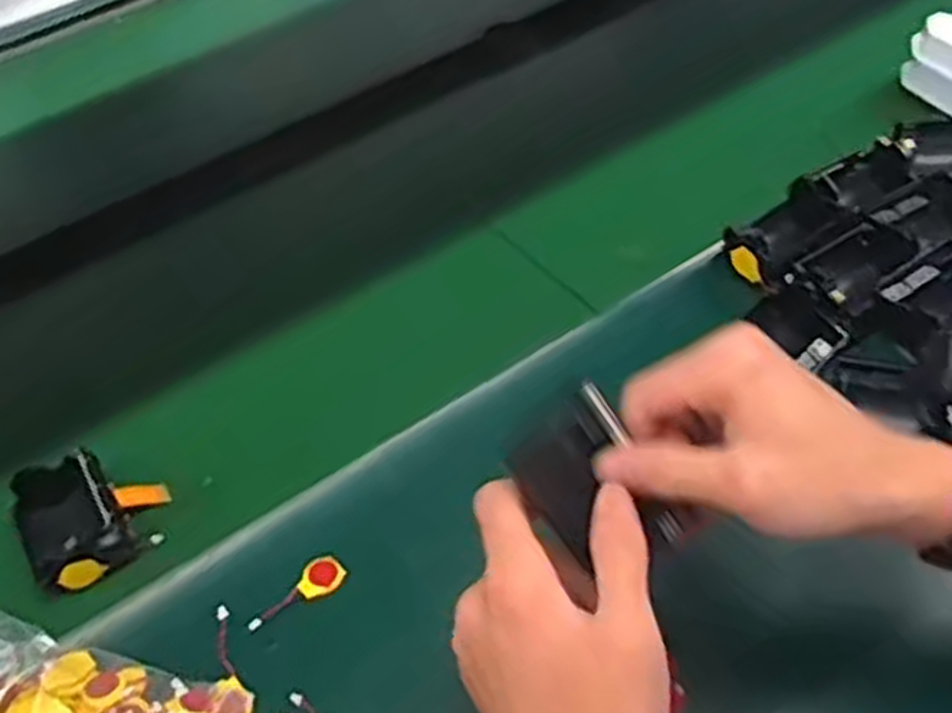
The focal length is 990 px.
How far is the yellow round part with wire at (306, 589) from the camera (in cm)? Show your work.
Endpoints: (247, 625), (348, 574)
Real size ≈ 5.8 cm
Size in pixels = sqrt((348 - 247)^2 + (625 - 574)^2) = 113 px
Distance = focal length * real size / size in pixels = 990 * 5.8 / 113 = 50.8 cm
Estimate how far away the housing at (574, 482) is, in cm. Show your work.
Endpoints: (559, 406), (674, 545)
Real size ≈ 7.4 cm
Size in pixels = sqrt((674 - 559)^2 + (545 - 406)^2) = 180 px
Distance = focal length * real size / size in pixels = 990 * 7.4 / 180 = 40.7 cm
